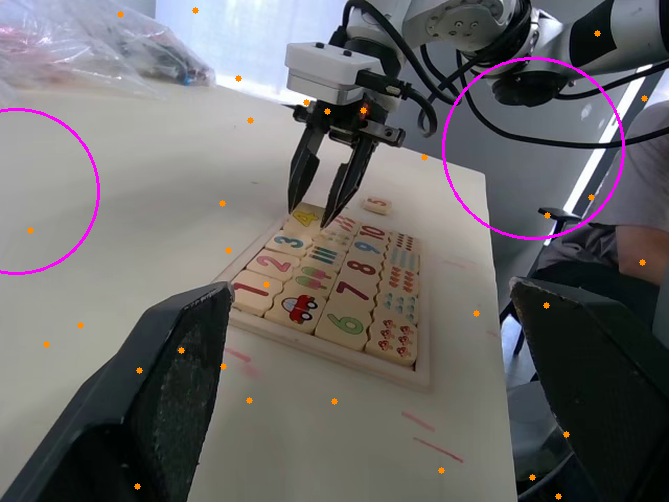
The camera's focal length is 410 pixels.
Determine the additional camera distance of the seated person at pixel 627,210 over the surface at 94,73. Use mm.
About 314 mm.
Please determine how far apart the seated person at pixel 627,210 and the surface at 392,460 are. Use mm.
About 947 mm.
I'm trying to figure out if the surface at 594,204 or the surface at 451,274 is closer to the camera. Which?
The surface at 451,274.
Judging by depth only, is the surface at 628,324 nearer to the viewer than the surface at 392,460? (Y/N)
Y.
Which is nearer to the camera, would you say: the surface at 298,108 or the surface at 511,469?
The surface at 511,469.
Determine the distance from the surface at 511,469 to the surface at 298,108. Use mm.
About 289 mm.
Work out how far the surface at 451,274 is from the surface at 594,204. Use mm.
About 811 mm.
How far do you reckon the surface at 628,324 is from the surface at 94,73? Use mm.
About 672 mm.
